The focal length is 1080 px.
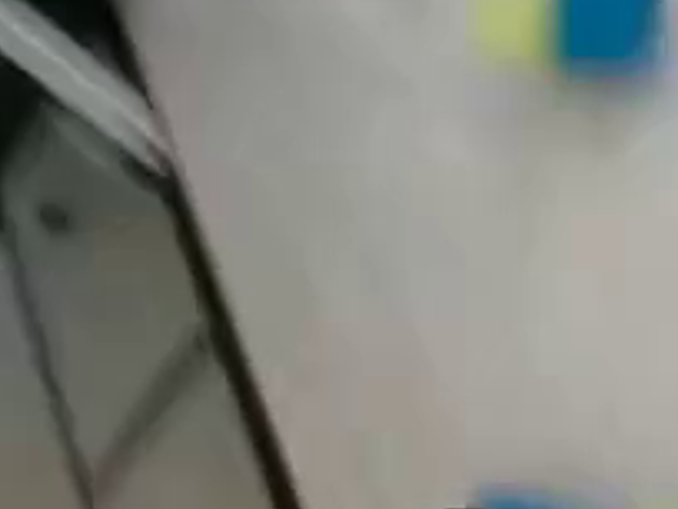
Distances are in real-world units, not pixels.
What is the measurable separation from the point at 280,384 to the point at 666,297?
8.76 inches

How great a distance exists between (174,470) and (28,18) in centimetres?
172.3

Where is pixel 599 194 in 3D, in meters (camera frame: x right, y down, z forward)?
(0.091, -0.022, 0.375)

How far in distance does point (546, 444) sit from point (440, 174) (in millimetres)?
121

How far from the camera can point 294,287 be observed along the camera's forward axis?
51.6 cm

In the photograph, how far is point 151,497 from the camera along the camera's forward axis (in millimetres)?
2337

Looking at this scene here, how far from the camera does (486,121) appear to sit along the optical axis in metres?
0.425

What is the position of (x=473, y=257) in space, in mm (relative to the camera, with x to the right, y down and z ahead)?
(53, 1, 422)

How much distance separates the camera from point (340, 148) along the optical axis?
0.498m

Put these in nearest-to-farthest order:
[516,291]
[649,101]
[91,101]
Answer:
[649,101] → [516,291] → [91,101]

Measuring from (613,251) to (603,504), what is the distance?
0.088 metres

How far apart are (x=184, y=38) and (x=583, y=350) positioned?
0.323 meters

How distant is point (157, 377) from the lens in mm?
2354

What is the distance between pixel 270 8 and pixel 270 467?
21.6cm

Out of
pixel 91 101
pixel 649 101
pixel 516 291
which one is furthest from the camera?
pixel 91 101

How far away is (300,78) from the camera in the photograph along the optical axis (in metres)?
0.528

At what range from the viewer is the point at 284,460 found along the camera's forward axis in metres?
0.511

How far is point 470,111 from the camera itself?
43.3cm

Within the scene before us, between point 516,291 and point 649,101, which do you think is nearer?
point 649,101

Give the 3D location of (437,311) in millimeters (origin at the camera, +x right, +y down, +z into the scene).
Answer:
(40, 22, 437)

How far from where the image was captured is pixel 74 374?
104.61 inches
